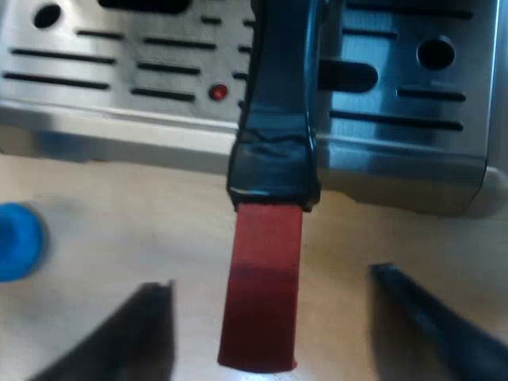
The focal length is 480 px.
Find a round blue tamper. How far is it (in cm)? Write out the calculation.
Location: (16, 242)
Opposite edges: (24, 204), (24, 278)
Size in the image = 278 - 204 = 74 px
Physical size ≈ 4.7 cm
Depth = focal length * physical size / size in the image = 480 * 4.7 / 74 = 30.5 cm
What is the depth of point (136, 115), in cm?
26.8
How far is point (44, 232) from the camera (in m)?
0.316
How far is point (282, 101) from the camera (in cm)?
14.7
